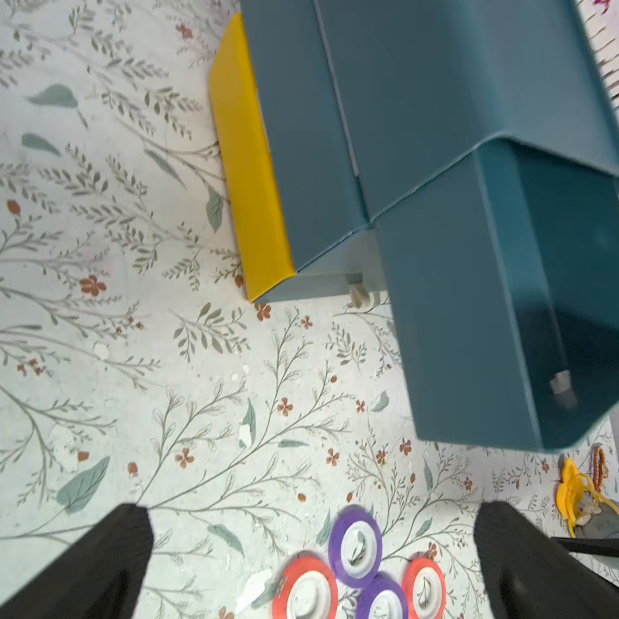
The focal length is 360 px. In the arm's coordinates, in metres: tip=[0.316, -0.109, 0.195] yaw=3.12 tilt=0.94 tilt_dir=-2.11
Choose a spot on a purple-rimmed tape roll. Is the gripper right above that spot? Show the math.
Purple-rimmed tape roll: pixel (357, 547)
Going straight down, the gripper lands at: (164, 474)
Offset right in the image ≈ 0.163 m
Offset up in the image ≈ -0.062 m
Image right, in the arm's axes = (cos(yaw), sin(yaw)) = (cos(3.12), sin(3.12)) = (-1.000, 0.022)
Image up, in the arm's axes = (-sin(yaw), cos(yaw)) = (-0.022, -1.000)
Move = offset right × image right + offset up × image up = 0.163 × (-1.000, 0.022) + (-0.062) × (-0.022, -1.000) = (-0.162, 0.066) m
New position = tip + move = (0.316, -0.109) + (-0.162, 0.066) = (0.154, -0.043) m
Distance to move = √((-0.162)² + 0.066²) = 0.175 m
Lined up (within 0.02 m)? 0.175 ≥ 0.02, so no
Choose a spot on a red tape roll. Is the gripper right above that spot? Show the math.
Red tape roll: pixel (306, 563)
Going straight down, the gripper lands at: (164, 474)
Offset right in the image ≈ 0.110 m
Offset up in the image ≈ -0.065 m
Image right, in the arm's axes = (cos(yaw), sin(yaw)) = (cos(3.12), sin(3.12)) = (-1.000, 0.022)
Image up, in the arm's axes = (-sin(yaw), cos(yaw)) = (-0.022, -1.000)
Move = offset right × image right + offset up × image up = 0.110 × (-1.000, 0.022) + (-0.065) × (-0.022, -1.000) = (-0.109, 0.067) m
New position = tip + move = (0.316, -0.109) + (-0.109, 0.067) = (0.207, -0.042) m
Distance to move = √((-0.109)² + 0.067²) = 0.128 m
Lined up (within 0.02 m)? 0.128 ≥ 0.02, so no
